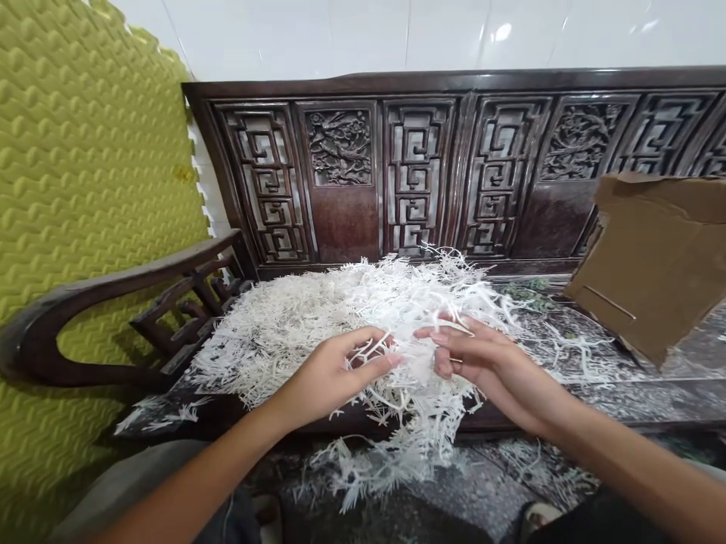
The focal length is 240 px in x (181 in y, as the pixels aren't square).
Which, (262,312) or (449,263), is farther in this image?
(449,263)

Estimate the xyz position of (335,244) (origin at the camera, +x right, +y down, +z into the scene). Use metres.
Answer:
(-0.079, -0.108, 0.695)

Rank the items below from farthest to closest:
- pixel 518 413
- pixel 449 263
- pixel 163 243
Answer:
1. pixel 449 263
2. pixel 163 243
3. pixel 518 413

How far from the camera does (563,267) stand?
750mm

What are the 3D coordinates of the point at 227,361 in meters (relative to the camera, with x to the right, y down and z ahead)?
(-0.264, 0.232, 0.462)

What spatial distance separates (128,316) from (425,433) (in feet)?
1.896

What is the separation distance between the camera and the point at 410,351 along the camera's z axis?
0.244 m

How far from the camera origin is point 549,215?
65.5 cm

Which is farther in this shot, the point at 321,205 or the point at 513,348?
the point at 321,205

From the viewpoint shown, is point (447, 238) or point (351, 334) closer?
point (351, 334)

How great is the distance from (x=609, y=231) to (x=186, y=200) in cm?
99.0

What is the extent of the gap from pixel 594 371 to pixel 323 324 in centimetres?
52.6

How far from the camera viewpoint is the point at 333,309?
552 millimetres

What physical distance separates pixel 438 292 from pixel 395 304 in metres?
0.126

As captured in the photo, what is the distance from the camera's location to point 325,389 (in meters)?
0.195

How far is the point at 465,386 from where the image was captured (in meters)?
0.278

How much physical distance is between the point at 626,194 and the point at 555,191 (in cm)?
20.1

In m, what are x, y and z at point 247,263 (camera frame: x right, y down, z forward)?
(-0.350, -0.035, 0.725)

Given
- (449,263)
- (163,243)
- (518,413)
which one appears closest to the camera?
(518,413)

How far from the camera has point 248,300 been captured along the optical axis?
2.051ft

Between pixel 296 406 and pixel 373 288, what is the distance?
16.20 inches

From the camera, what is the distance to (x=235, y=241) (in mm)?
654

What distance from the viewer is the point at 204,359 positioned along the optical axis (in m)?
0.464
